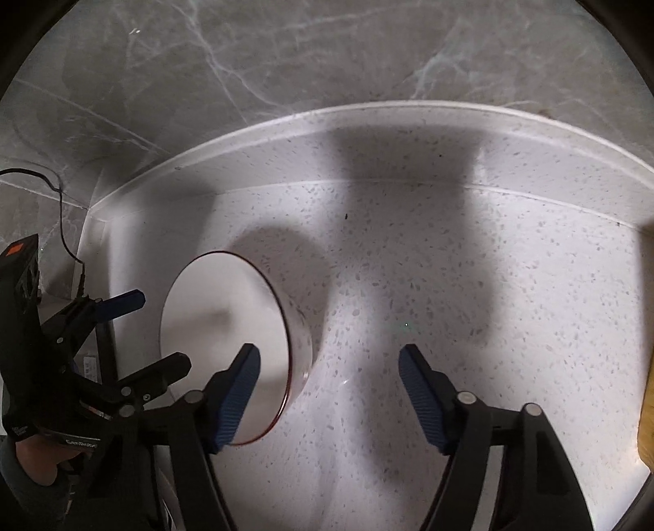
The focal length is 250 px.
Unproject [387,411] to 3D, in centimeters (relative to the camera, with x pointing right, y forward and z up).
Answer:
(3.6, 13.4, -7.7)

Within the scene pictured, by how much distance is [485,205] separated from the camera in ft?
0.416

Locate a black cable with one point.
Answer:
(61, 204)

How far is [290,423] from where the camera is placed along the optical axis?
0.519ft

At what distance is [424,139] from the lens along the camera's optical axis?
10.5 cm

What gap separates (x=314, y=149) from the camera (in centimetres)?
13.3

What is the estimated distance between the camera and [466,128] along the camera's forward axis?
88 mm

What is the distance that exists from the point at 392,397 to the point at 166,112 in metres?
0.226

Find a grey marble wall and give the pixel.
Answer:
(327, 61)

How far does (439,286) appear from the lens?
133mm

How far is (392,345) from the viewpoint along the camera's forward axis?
0.458 feet

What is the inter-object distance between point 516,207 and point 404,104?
9.2 centimetres

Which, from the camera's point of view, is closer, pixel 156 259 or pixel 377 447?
pixel 377 447

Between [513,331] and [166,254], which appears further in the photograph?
[166,254]

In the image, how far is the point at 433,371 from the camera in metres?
0.089

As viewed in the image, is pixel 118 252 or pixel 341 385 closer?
pixel 341 385

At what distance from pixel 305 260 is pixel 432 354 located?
10.1cm

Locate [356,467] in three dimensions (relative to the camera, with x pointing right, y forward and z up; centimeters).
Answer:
(1.9, 13.5, -12.5)

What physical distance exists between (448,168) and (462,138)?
1.10 inches
